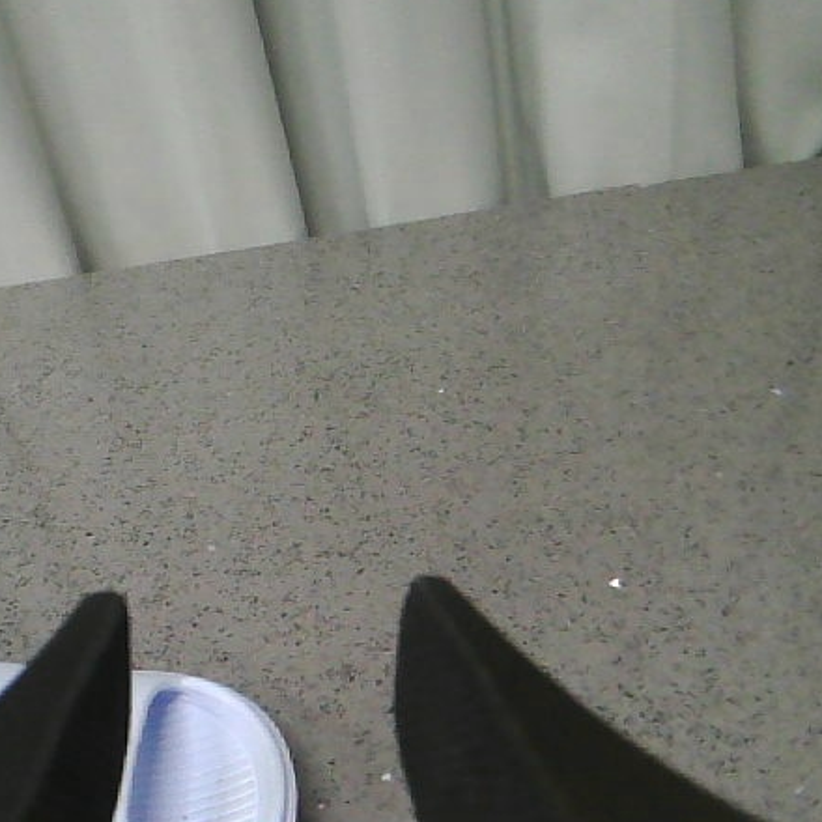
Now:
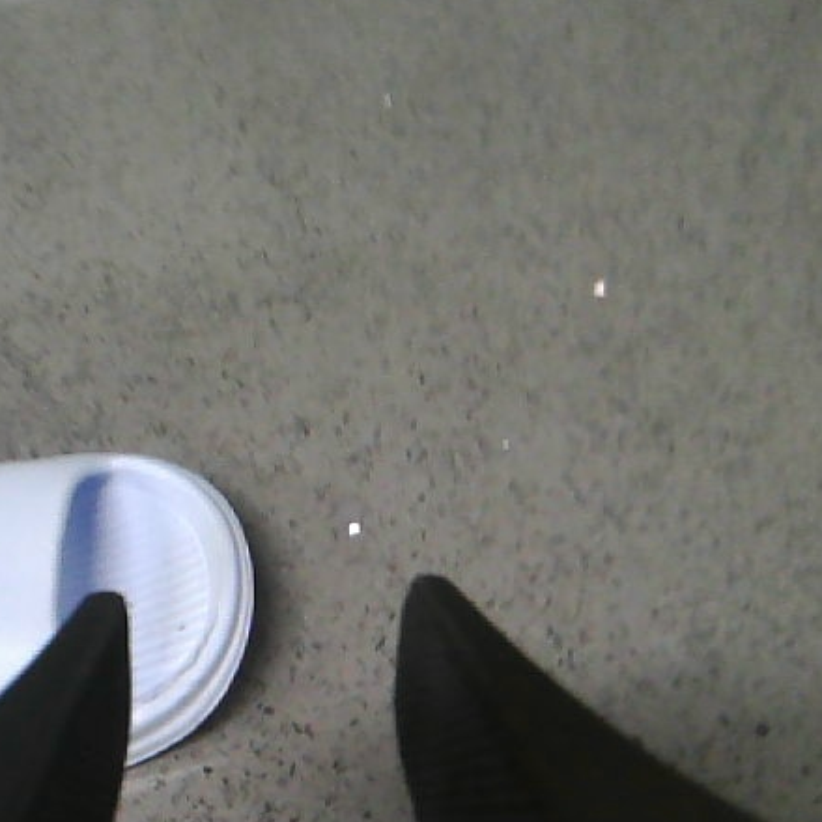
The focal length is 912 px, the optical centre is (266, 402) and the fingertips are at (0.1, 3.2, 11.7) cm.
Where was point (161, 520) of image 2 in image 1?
[220, 740]
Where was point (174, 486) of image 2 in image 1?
[233, 708]
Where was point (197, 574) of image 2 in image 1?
[247, 795]
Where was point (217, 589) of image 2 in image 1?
[265, 811]
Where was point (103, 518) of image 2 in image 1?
[169, 733]
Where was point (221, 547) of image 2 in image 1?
[271, 771]
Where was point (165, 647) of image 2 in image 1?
out of view
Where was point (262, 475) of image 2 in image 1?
[309, 713]
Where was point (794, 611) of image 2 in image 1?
out of view
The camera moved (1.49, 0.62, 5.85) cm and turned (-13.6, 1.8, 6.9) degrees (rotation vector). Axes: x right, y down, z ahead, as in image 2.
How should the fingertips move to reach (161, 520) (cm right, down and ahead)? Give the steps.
Match in image 1: (220, 740)
Lens distortion: small
Corrected for the turn = (220, 740) rotated by (13.6, -1.8, -6.9) degrees = (221, 515)
Parallax in x = 221 - 161 = 60 px
Pixels from centre = 221 - 266 = -45 px
Depth = (focal length * move right - pixels from centre * move ahead) / parallax = (912 * 1.49 - (-45) * 5.85) / 60 = (1358.88 - (-263.25)) / 60 = 1622.13 / 60 = 27.0 cm
Right of the camera = (x - centre x) * depth / focal length = (161 - 266) * 27.0 / 912 = -3.1 cm
Down from the camera = (y - centre y) * depth / focal length = (520 - 402) * 27.0 / 912 = 3.5 cm
From the fingertips = (right, down, depth) - fingertips = (-3.1, 3.5, 27.0) - (0.1, 3.2, 11.7) = (-3.2, 0.3, 15.3) cm
Would the fingertips close on that exact spot? no
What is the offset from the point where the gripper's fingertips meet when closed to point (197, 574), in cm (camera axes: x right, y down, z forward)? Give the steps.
Match in image 1: (247, 795)
Lens distortion: small
Corrected for the turn = (247, 795) rotated by (13.6, -1.8, -6.9) degrees = (252, 560)
Parallax in x = 252 - 197 = 55 px
Pixels from centre = 252 - 266 = -14 px
Depth = (focal length * move right - pixels from centre * move ahead) / parallax = (912 * 1.49 - (-14) * 5.85) / 55 = (1358.88 - (-81.9)) / 55 = 1440.78 / 55 = 26.2 cm
Right of the camera = (x - centre x) * depth / focal length = (197 - 266) * 26.2 / 912 = -2.0 cm
Down from the camera = (y - centre y) * depth / focal length = (574 - 402) * 26.2 / 912 = 4.9 cm
From the fingertips = (right, down, depth) - fingertips = (-2.0, 4.9, 26.2) - (0.1, 3.2, 11.7) = (-2.1, 1.7, 14.5) cm
Would the fingertips close on that exact spot? no
